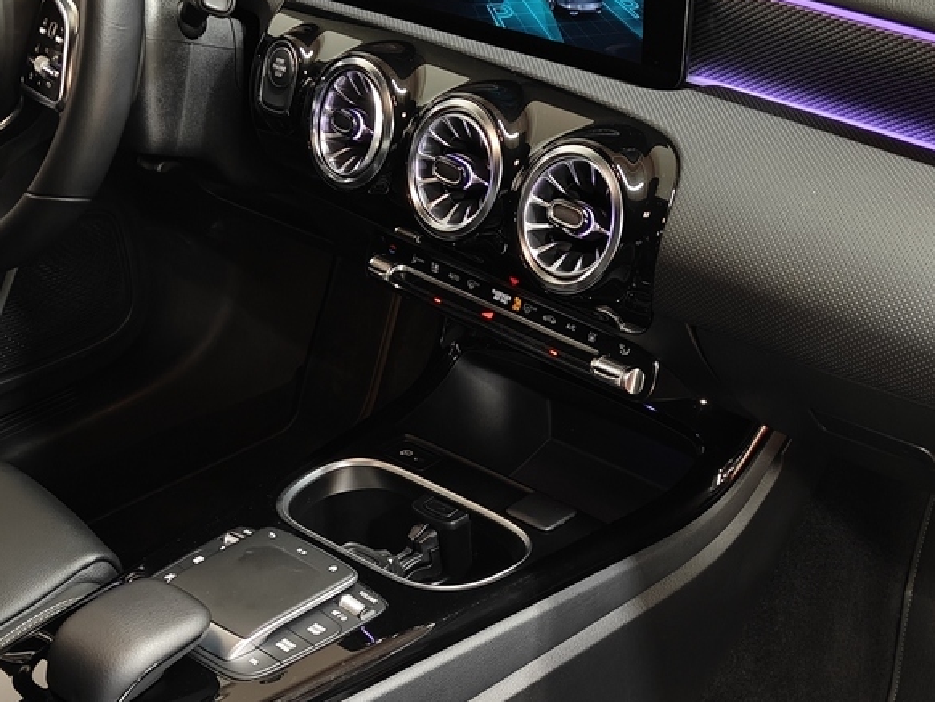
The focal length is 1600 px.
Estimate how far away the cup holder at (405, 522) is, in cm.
110.5
